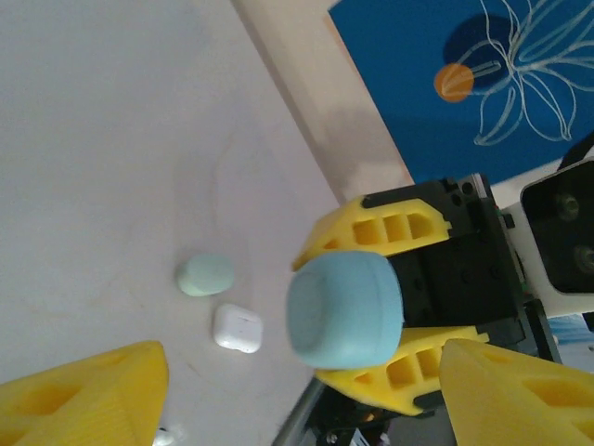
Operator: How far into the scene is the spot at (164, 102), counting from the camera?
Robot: 43.8 cm
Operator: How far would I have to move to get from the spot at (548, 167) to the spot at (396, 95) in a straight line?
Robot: 27.8 cm
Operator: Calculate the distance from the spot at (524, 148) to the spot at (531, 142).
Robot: 1.2 cm
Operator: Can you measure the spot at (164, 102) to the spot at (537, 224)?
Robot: 41.9 cm
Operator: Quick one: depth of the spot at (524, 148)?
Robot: 59.5 cm
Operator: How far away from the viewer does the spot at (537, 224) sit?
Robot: 13.3 cm
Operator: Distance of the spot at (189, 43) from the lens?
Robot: 51.8 cm
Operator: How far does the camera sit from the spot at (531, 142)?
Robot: 58.8 cm
